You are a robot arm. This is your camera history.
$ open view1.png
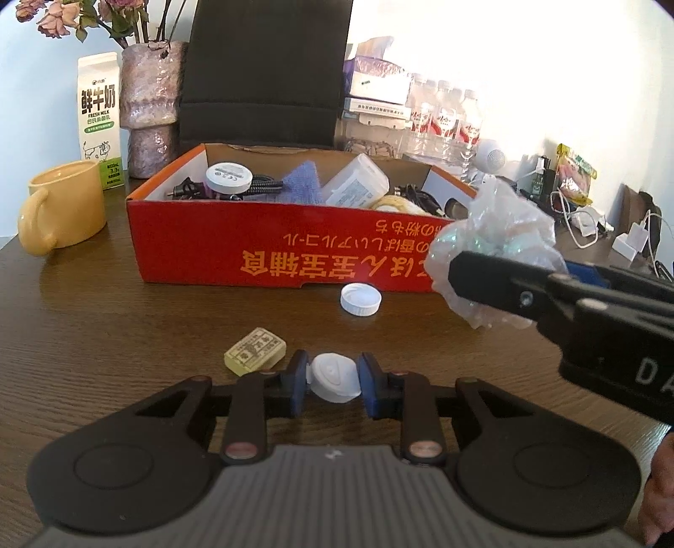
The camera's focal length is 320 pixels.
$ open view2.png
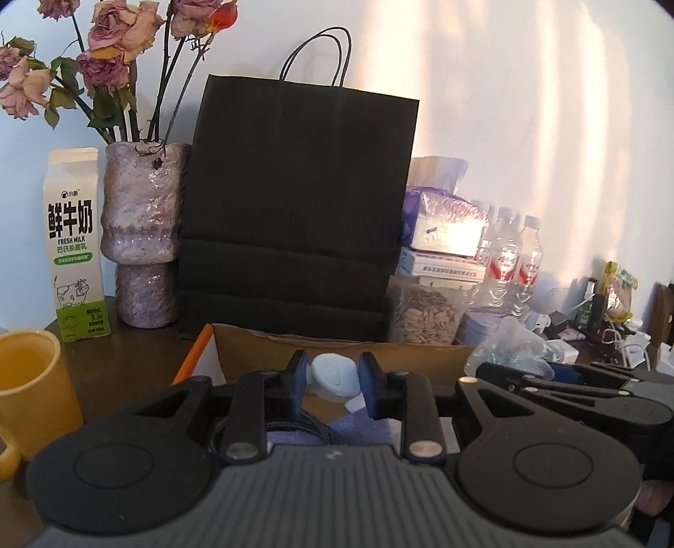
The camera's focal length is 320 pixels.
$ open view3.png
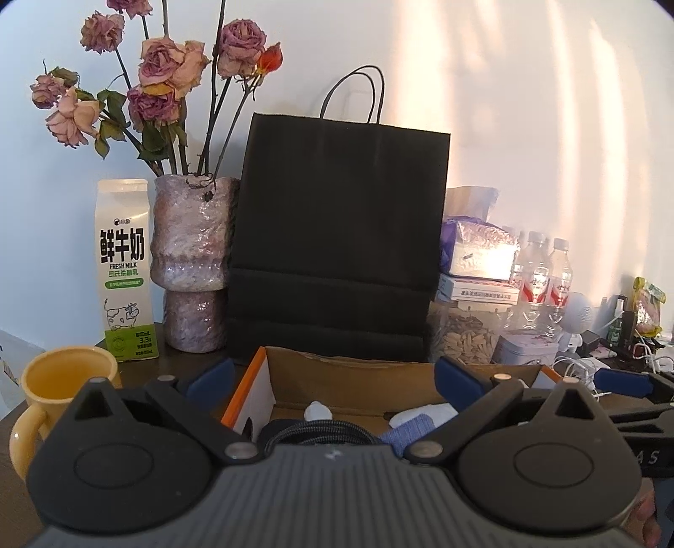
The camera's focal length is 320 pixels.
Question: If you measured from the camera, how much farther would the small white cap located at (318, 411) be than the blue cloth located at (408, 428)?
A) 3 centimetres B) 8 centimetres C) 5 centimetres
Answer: B) 8 centimetres

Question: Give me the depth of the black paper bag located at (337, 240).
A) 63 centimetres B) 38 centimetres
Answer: B) 38 centimetres

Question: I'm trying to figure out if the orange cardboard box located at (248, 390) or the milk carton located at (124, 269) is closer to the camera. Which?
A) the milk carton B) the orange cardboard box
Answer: B) the orange cardboard box

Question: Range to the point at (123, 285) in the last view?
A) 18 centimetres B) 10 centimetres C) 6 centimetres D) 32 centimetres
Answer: D) 32 centimetres

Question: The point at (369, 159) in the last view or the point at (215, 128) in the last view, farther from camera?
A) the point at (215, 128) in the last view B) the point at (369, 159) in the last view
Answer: A) the point at (215, 128) in the last view

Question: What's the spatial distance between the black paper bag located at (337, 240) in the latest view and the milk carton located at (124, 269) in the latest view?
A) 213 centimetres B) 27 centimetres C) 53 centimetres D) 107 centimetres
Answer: B) 27 centimetres

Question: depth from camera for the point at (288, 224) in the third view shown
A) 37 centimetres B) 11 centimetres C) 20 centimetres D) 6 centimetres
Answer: A) 37 centimetres

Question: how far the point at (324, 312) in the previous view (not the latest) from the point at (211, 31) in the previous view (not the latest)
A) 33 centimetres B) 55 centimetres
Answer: A) 33 centimetres

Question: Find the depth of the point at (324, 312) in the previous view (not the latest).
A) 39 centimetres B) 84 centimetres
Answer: A) 39 centimetres

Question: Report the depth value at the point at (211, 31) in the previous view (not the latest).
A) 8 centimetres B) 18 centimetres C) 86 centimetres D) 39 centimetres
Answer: B) 18 centimetres

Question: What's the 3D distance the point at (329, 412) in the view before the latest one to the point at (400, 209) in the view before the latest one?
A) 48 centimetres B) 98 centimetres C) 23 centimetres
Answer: C) 23 centimetres

